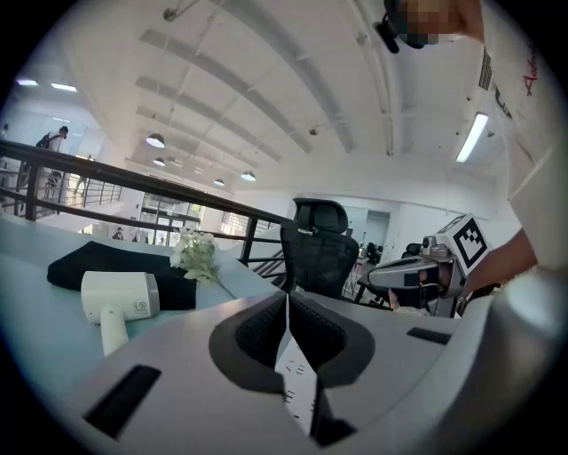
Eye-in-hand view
* **distant one of the surface at (296, 166), the surface at (353, 155):** The surface at (296, 166).
* **camera range to the surface at (179, 180):** 5.2 m.
* **farther-by the surface at (296, 155) vs the surface at (311, 249):** 4.2 m.
* **camera-to-surface at (205, 221) distance:** 6.2 m.
* **the surface at (223, 206) depth (from camera):** 0.8 m.
* **the surface at (353, 155)–the surface at (205, 221) distance:** 6.9 m.
